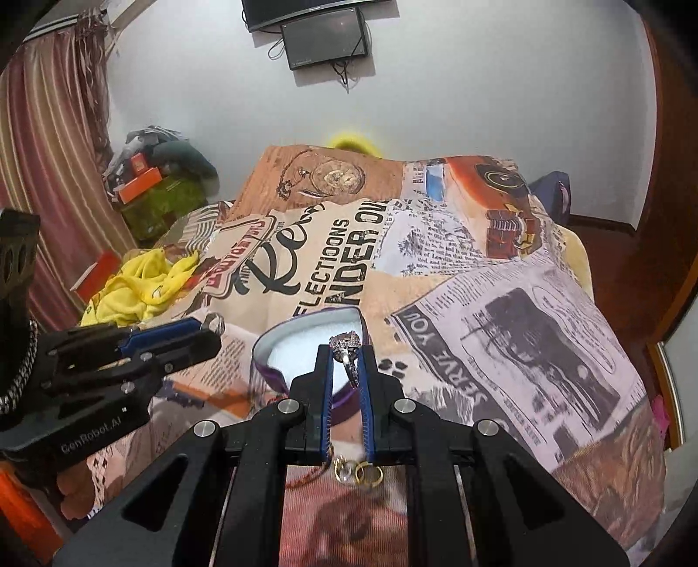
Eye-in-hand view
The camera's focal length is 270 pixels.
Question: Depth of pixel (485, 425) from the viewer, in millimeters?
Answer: Approximately 65 mm.

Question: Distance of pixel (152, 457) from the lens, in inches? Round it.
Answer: Approximately 6 in.

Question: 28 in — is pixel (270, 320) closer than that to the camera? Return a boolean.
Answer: True

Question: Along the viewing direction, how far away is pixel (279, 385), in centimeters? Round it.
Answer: Approximately 20 cm.

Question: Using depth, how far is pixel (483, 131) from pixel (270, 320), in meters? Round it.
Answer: Approximately 1.40 m.

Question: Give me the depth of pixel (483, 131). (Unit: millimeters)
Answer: Approximately 1066 mm.

